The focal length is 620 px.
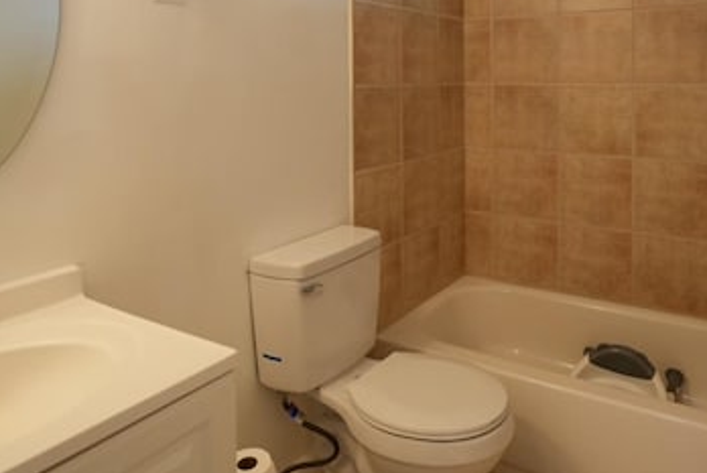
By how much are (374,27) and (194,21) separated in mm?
796

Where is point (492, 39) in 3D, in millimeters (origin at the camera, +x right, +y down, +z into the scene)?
(621, -876, 2671)

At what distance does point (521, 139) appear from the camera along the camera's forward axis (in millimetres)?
2674

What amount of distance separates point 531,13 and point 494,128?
0.51 m

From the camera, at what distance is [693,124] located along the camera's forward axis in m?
2.30

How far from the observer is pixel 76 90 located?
4.37ft

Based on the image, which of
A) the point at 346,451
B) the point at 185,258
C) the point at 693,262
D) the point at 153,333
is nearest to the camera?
the point at 153,333

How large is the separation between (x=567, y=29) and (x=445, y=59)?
0.52m

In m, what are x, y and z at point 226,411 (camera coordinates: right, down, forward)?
(-0.21, 0.29, 1.06)

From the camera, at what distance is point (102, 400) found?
91 centimetres

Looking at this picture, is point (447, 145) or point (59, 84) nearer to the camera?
point (59, 84)

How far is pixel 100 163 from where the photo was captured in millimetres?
1393

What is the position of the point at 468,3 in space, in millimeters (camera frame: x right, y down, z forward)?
(520, -1052, 2707)

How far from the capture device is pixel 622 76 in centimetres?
240

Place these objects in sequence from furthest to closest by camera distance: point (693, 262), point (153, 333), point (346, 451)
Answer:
1. point (693, 262)
2. point (346, 451)
3. point (153, 333)

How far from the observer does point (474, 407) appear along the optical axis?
1.61 m

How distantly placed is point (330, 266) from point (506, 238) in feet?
4.11

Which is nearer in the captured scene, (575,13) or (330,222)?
(330,222)

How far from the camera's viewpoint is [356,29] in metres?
2.07

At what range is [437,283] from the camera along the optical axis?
8.86 ft

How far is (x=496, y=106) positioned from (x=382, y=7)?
79 cm

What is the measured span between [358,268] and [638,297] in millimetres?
1317

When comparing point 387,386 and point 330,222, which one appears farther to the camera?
point 330,222
